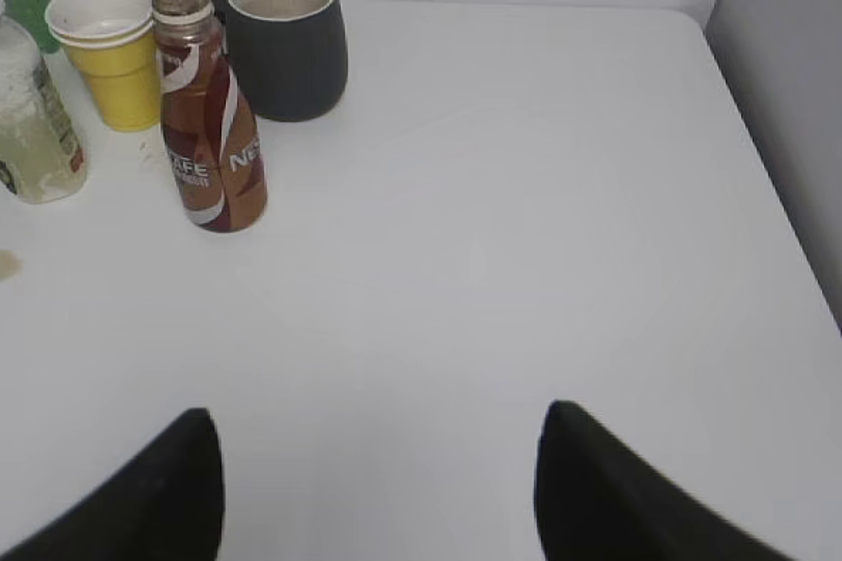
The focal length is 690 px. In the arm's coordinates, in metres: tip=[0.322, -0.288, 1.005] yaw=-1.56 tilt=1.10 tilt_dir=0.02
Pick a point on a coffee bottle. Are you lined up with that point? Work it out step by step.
Coffee bottle: at (212, 129)
Going straight down, the gripper lands: below the picture
Gap right in the picture ≈ -0.093 m
Gap up in the picture ≈ 0.277 m
Picture right, in the arm's axes = (cos(yaw), sin(yaw)) = (cos(-1.56), sin(-1.56)) = (0.011, -1.000)
Picture up, in the arm's axes = (-sin(yaw), cos(yaw)) = (1.000, 0.011)
Move = gap right · picture right + gap up · picture up = -0.093 · (0.011, -1.000) + 0.277 · (1.000, 0.011) = (0.276, 0.096) m
Goal = tip + move = (0.322, -0.288) + (0.276, 0.096) = (0.598, -0.192) m
Length of the move = √(0.276² + 0.096²) = 0.292 m
Lined up (within 0.02 m)? 0.292 ≥ 0.02, so no
